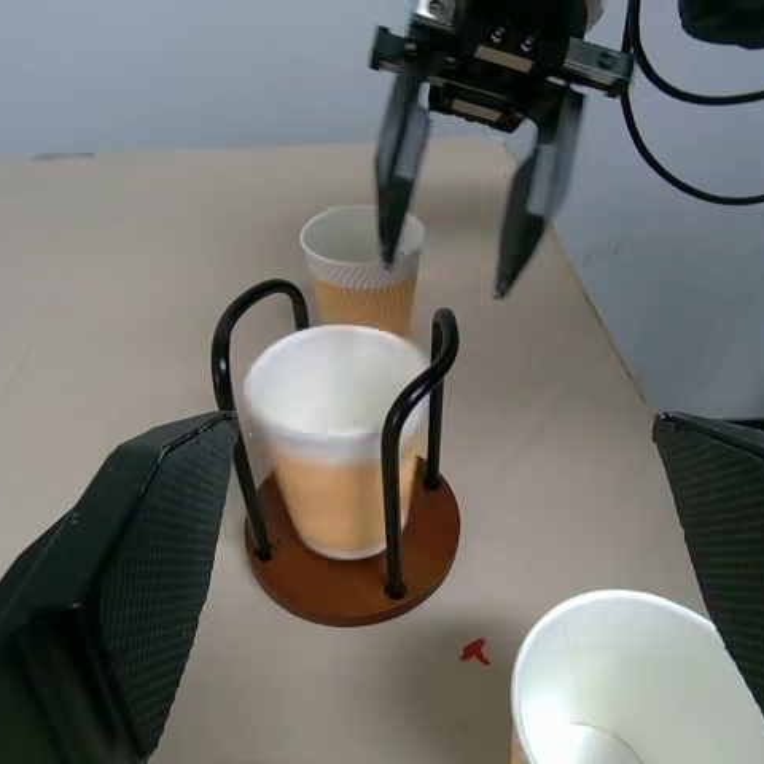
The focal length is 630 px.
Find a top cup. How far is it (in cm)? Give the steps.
Position in the image: (363, 293)
Opposite edges: (308, 257), (415, 275)
Size in the image = √((415 − 308)² + (275 − 257)²) = 109 px
Actual size ≈ 6.3 cm
Depth = focal length × actual size ÷ size in the image = 630 × 6.3 ÷ 109 = 36.4 cm
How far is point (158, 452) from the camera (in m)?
0.076
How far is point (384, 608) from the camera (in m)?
0.277
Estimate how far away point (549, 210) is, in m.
0.222
